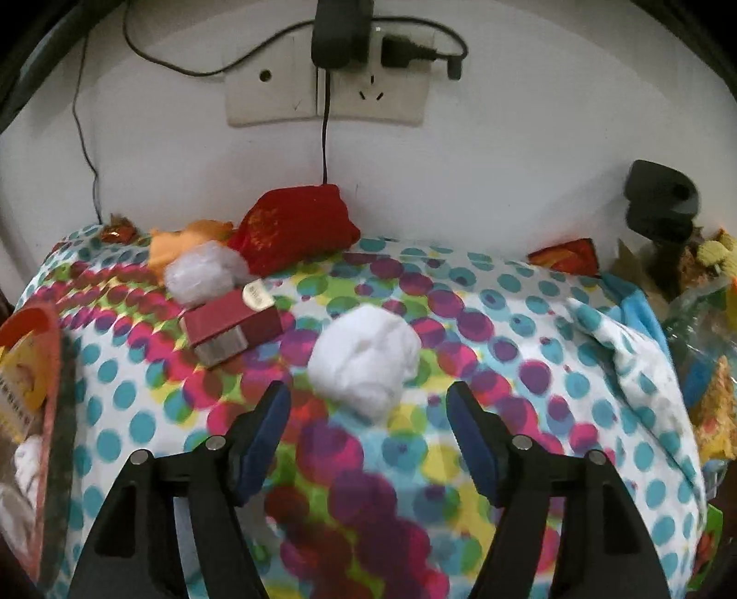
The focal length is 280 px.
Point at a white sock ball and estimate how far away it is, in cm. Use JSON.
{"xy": [366, 362], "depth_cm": 12.3}
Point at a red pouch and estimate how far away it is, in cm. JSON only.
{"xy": [290, 226], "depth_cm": 20.3}
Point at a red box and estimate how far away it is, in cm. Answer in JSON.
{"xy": [231, 323], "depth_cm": 15.3}
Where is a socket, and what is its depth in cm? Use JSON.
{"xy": [323, 92], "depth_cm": 16.8}
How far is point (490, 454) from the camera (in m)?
0.069
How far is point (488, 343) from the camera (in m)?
0.184
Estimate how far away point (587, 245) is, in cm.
21.9
